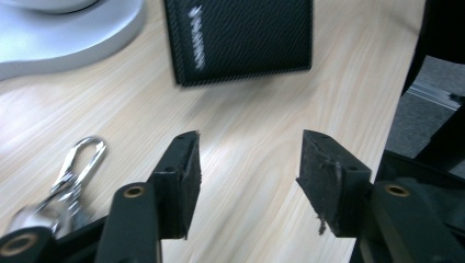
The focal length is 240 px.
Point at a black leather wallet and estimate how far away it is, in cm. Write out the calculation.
Location: (239, 38)
Edges: (170, 43), (310, 43)
Size in pixels = 310 − 170 = 140 px
True size ≈ 9.6 cm
Distance = focal length × true size / size in pixels = 240 × 9.6 / 140 = 16.5 cm
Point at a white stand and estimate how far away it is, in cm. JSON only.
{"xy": [50, 43], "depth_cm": 20.9}
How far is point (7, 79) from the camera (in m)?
0.201
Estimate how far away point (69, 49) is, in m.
0.205
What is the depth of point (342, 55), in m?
0.247
